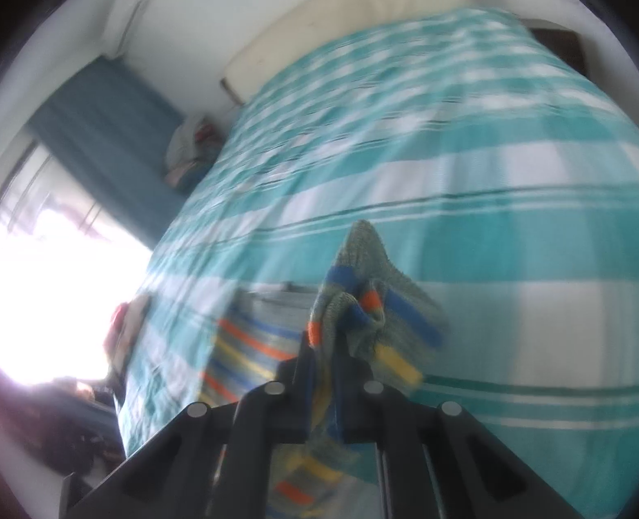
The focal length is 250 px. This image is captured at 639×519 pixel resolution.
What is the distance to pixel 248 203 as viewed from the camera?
0.597 meters

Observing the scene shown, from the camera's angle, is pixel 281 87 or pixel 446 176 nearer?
pixel 446 176

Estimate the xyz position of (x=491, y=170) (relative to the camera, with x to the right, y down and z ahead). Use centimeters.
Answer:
(18.1, -9.7, 21.2)

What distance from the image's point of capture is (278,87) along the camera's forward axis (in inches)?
46.63

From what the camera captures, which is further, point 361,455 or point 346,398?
point 361,455

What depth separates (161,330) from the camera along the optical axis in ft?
1.776

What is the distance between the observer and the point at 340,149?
45.4cm

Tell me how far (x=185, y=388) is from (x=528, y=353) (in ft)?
1.522

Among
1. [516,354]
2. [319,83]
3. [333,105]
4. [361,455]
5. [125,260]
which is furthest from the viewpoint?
[125,260]

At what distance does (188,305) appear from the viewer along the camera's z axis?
49.3 centimetres

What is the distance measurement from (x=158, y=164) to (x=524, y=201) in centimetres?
247.8

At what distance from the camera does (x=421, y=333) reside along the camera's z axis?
0.457 ft

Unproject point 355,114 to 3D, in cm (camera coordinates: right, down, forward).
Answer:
(9.2, -37.7, 57.9)

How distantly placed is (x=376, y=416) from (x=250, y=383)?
0.237 metres

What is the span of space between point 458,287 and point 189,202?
140.9cm

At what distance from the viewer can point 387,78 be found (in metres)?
0.631

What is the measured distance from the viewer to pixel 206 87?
1.602 metres

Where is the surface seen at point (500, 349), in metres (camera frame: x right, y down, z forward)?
(0.121, 0.058, 0.130)

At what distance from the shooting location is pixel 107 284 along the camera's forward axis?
6.756 feet

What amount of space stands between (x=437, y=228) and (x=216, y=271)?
41.7 cm

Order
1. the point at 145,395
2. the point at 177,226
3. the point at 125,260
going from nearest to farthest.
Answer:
the point at 145,395 < the point at 177,226 < the point at 125,260

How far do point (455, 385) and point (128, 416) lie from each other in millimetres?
770

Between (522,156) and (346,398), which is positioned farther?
(522,156)
